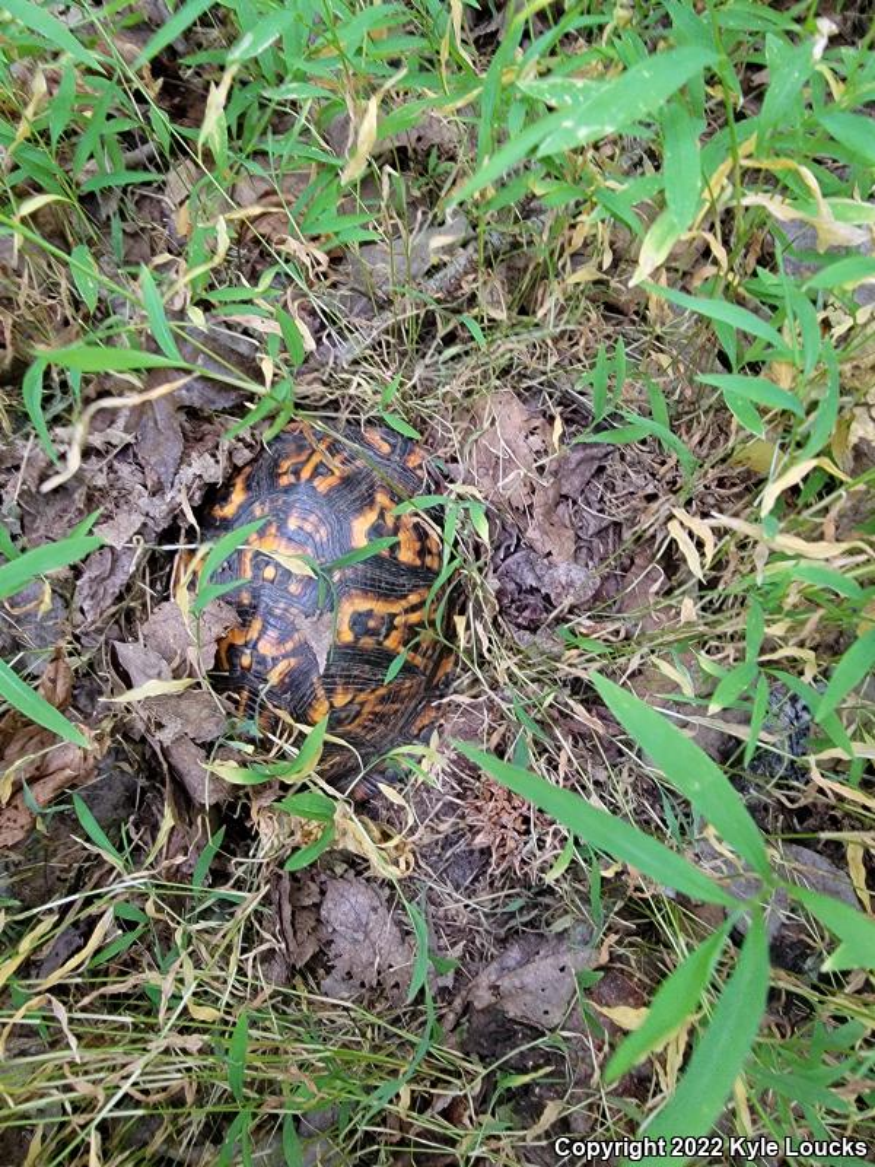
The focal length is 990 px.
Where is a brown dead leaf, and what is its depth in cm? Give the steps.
Position in the image: (534, 979)
Opposite edges: (471, 1005), (595, 950)
Span in the image = sqrt((595 - 471)**2 + (1005 - 950)**2) = 136 px
Physical span ~ 5.5 cm
Distance = focal length * physical span / span in the image = 990 * 5.5 / 136 = 40.0 cm
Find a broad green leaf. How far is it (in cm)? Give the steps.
Position in the image: (603, 829)
Opposite edges: (457, 744), (737, 905)
Span in the image = sqrt((737 - 457)**2 + (905 - 744)**2) = 323 px
Physical span ~ 7.6 cm
Distance = focal length * physical span / span in the image = 990 * 7.6 / 323 = 23.3 cm
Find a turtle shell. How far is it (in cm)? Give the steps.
Position in the image: (339, 600)
Opposite edges: (312, 428), (347, 775)
Span in the image = sqrt((347 - 312)**2 + (775 - 428)**2) = 349 px
Physical span ~ 14.9 cm
Distance = focal length * physical span / span in the image = 990 * 14.9 / 349 = 42.3 cm
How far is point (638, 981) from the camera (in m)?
0.394
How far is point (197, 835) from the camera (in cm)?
40.8
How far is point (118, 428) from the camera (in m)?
0.414
